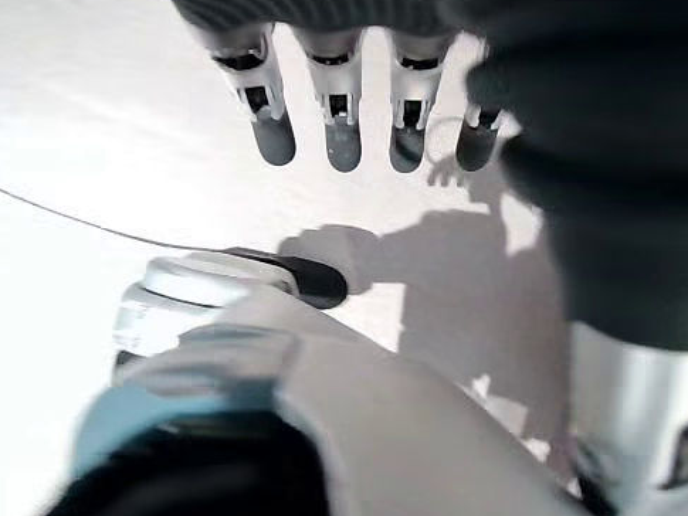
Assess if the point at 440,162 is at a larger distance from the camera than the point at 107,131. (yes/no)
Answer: yes
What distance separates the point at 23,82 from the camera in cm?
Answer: 54.5 cm
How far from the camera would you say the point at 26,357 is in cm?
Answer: 54.6 cm
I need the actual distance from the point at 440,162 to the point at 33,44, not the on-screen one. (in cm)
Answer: 53.3 cm
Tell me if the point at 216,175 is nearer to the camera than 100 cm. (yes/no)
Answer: yes
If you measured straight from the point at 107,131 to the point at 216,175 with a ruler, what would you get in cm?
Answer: 13.1 cm
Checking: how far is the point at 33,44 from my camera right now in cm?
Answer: 54.5 cm
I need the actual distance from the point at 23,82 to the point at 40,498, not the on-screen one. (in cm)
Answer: 49.8 cm
